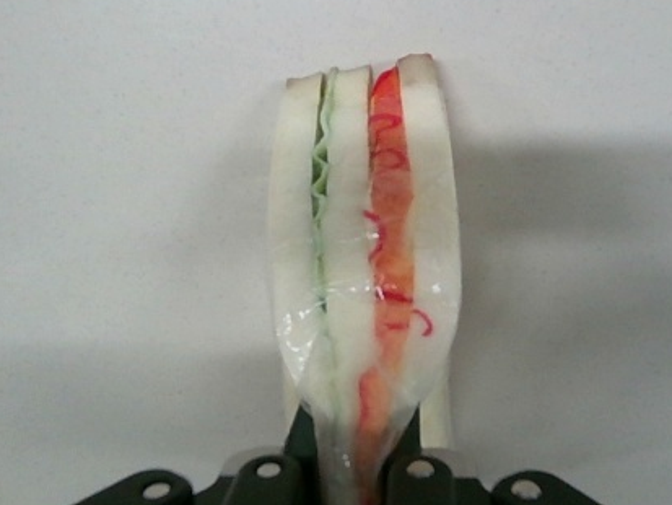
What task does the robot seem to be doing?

Picking up a wrapped sandwich

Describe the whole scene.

A sandwich in clear plastic wrap stands out against a plain, pale surface, with its layers of white bread facing the camera. Between the bread are a thin green layer and a thicker orange-red layer with some pinkish-red strands. Black gripper parts reach in from the bottom edge on both sides of the sandwich, and soft shadows fall across the background.

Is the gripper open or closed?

The gripper is partly closed, with its jaws on either side of the lower end of the wrapped item.

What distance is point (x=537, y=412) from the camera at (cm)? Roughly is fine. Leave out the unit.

23

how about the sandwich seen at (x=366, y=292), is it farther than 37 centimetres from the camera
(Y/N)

N

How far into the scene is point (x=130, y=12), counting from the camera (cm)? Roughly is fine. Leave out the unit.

20

